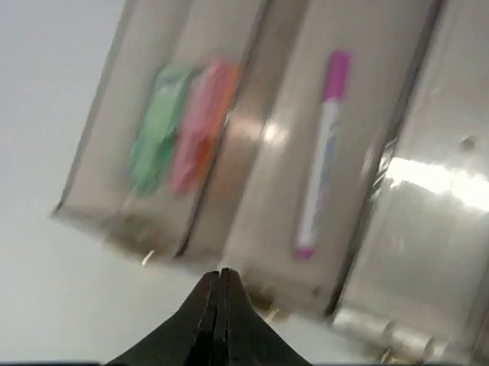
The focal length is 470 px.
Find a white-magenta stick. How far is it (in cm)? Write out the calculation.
Pixel: (338, 66)
Opposite edges: (304, 258), (342, 50)
Size in pixels = sqrt((342 - 304)^2 + (258 - 50)^2) = 211 px
Real size: about 12.0 cm
Depth = focal length * real size / size in pixels = 470 * 12.0 / 211 = 26.7 cm
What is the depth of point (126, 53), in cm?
31.6
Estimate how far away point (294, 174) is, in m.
0.276
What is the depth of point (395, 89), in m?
0.262
